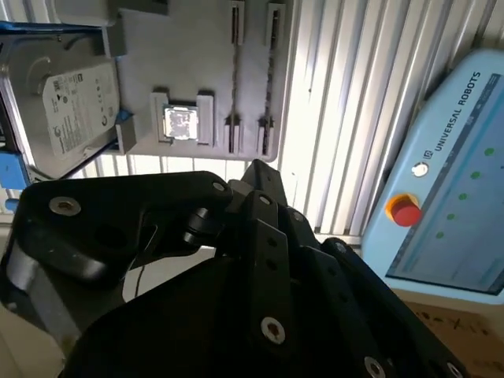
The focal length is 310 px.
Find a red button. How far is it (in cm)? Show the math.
Location: (404, 210)
Endpoints: (395, 203), (416, 224)
Size in the image = √((416 − 395)² + (224 − 203)²) = 30 px
Actual size ≈ 3.3 cm
Distance from the camera = focal length × actual size ÷ size in the image = 310 × 3.3 ÷ 30 = 34.1 cm
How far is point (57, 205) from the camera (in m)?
0.07
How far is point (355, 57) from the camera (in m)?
0.31
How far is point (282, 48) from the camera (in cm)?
30.3
